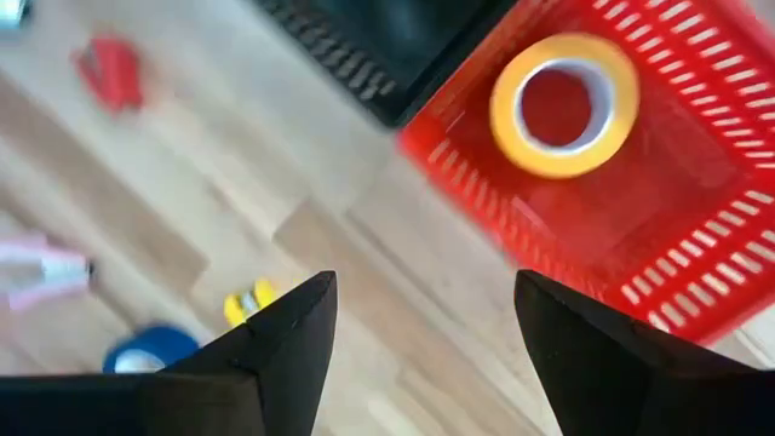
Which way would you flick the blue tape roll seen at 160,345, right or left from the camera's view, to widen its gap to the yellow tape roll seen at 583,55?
left
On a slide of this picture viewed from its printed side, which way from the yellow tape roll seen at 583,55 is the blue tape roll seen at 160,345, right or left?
left
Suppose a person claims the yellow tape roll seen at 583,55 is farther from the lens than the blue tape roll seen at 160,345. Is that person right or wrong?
wrong
